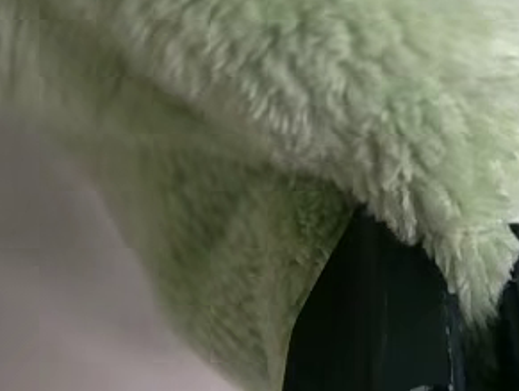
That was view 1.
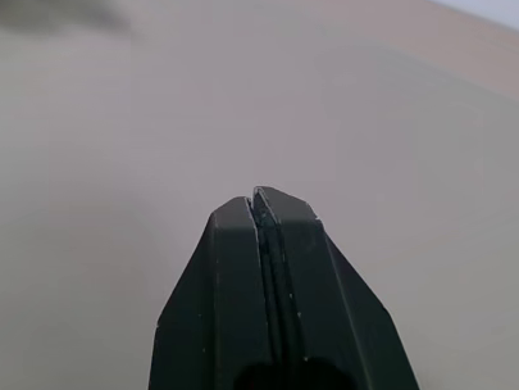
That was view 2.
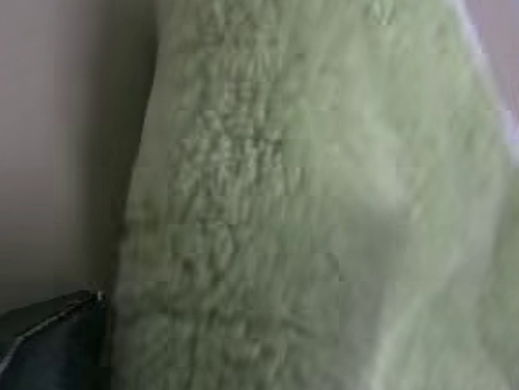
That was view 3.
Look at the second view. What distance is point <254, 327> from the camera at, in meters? 0.062
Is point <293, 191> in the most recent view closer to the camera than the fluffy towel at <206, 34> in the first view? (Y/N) N
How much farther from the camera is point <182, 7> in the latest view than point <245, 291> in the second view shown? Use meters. 0.038
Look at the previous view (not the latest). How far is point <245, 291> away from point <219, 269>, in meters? 0.005
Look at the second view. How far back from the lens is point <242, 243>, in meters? 0.073
